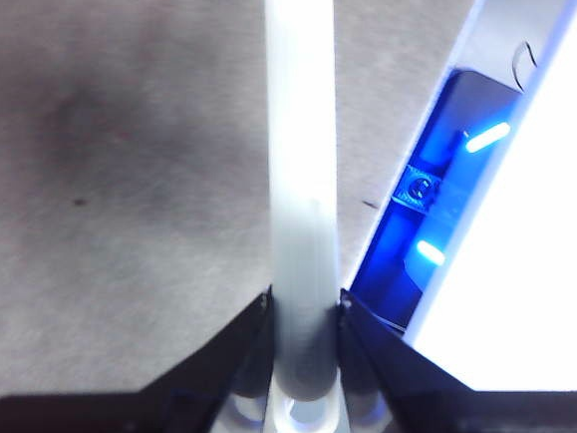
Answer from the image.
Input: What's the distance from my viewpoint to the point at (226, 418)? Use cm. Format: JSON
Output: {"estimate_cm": 8.4}
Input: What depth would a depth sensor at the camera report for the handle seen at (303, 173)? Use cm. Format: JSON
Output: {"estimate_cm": 11.0}
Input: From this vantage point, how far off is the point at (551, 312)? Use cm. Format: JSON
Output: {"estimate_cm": 24.8}
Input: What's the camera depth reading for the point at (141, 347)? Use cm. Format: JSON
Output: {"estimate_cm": 25.4}
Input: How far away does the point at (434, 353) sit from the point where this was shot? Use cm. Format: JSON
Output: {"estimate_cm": 24.8}
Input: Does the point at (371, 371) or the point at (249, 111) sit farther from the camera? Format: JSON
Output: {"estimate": "point at (249, 111)"}
